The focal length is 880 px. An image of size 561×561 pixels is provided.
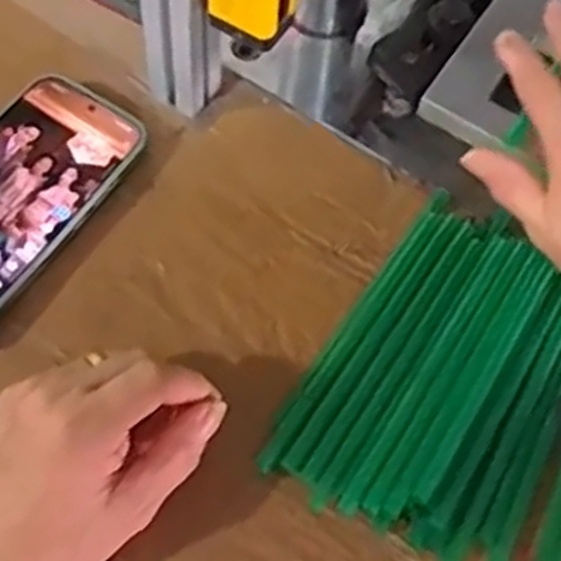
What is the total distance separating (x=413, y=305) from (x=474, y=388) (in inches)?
2.11

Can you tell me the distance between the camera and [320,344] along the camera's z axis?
1.473 ft

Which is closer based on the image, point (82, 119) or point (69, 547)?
point (69, 547)

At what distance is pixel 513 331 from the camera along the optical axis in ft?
1.454

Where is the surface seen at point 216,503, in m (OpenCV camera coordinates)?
(-0.029, 0.102, 0.416)

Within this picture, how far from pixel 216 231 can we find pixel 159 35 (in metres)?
0.110

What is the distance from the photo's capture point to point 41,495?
375mm

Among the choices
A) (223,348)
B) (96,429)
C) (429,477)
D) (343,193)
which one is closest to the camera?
(96,429)

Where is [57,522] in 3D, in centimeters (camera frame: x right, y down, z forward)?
(-9.2, 9.9, 37.7)

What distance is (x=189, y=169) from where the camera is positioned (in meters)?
0.489

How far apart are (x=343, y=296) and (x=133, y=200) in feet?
0.414

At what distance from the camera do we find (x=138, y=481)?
1.255ft

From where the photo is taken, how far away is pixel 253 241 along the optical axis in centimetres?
47.4

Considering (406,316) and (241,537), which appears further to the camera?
(406,316)

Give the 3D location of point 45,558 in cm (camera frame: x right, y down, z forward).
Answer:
(-9.8, 11.6, 38.2)

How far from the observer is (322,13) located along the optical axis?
1.782ft

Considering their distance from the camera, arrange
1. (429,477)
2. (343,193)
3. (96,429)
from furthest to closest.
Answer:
(343,193) > (429,477) > (96,429)

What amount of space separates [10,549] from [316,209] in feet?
0.745

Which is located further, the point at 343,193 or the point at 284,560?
the point at 343,193

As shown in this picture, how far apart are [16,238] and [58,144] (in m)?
0.061

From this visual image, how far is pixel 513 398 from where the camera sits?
43.5cm

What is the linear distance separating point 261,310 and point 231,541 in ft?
0.372

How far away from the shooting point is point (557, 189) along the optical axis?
40.8 cm
